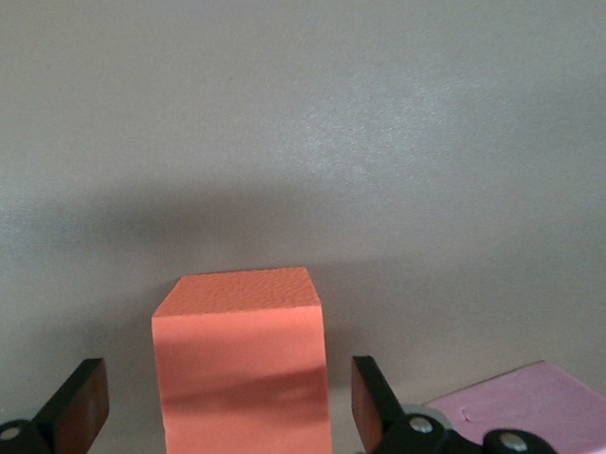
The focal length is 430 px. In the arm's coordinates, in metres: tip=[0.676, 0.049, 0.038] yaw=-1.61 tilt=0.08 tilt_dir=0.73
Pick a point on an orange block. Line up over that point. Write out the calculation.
Orange block: pixel (239, 367)
Spot straight below the gripper: (230, 363)
Error right in the picture: about 0.006 m
Error up in the picture: about 0.006 m
Picture right, in the arm's axes = (cos(yaw), sin(yaw)) = (cos(-1.61), sin(-1.61)) = (-0.039, -0.999)
Picture up, in the arm's axes = (-sin(yaw), cos(yaw)) = (0.999, -0.039)
Move = error right * picture right + error up * picture up = 0.006 * (-0.039, -0.999) + 0.006 * (0.999, -0.039) = (0.006, -0.006) m
New position = tip + move = (0.676, 0.049) + (0.006, -0.006) = (0.682, 0.043) m
Distance to move = sqrt(0.006^2 + (-0.006)^2) = 0.008 m
Already lined up (within 0.02 m)? 0.008 < 0.02, so yes
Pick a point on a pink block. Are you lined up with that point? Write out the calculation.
Pink block: pixel (518, 410)
Spot straight below the gripper: (230, 363)
Error right in the picture: about 0.120 m
Error up in the picture: about -0.028 m
Picture right, in the arm's axes = (cos(yaw), sin(yaw)) = (cos(-1.61), sin(-1.61)) = (-0.039, -0.999)
Picture up, in the arm's axes = (-sin(yaw), cos(yaw)) = (0.999, -0.039)
Move = error right * picture right + error up * picture up = 0.120 * (-0.039, -0.999) + (-0.028) * (0.999, -0.039) = (-0.033, -0.119) m
New position = tip + move = (0.676, 0.049) + (-0.033, -0.119) = (0.643, -0.070) m
Distance to move = sqrt((-0.033)^2 + (-0.119)^2) = 0.123 m
Lined up (within 0.02 m)? 0.123 >= 0.02, so no
